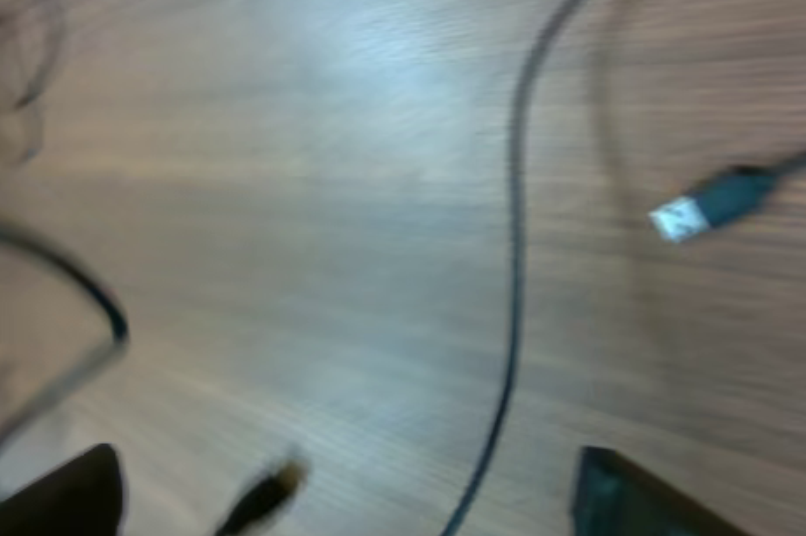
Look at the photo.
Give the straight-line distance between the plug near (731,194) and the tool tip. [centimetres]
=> 16.3cm
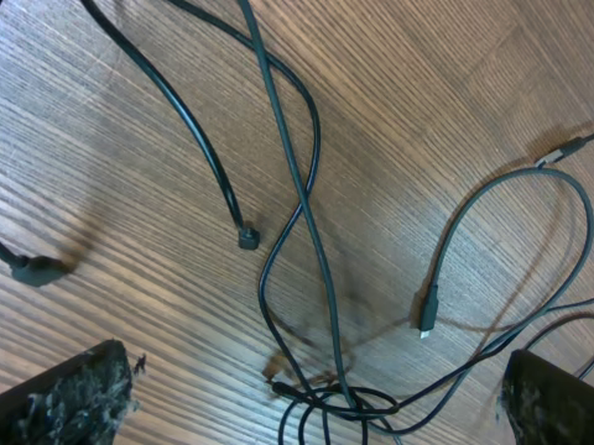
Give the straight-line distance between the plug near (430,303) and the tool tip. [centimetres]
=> 19.4cm
